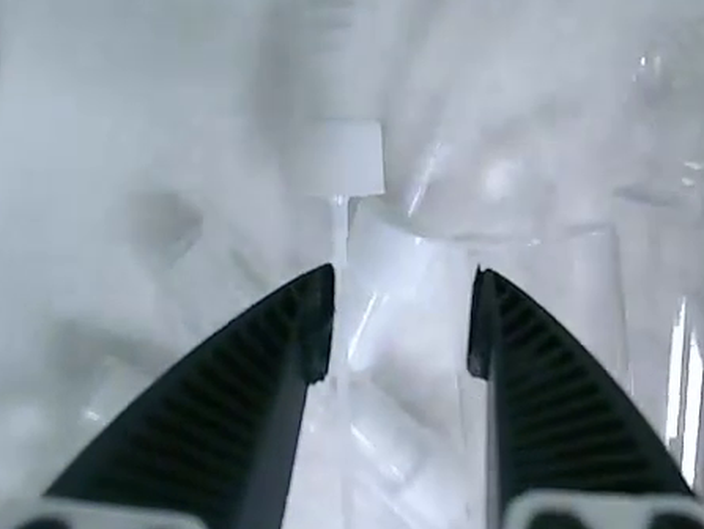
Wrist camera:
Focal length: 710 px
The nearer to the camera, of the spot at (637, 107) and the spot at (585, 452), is the spot at (585, 452).
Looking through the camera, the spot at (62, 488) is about 0.087 meters away.
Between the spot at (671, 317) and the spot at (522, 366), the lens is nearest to the spot at (522, 366).
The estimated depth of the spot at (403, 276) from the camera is 0.205 meters.
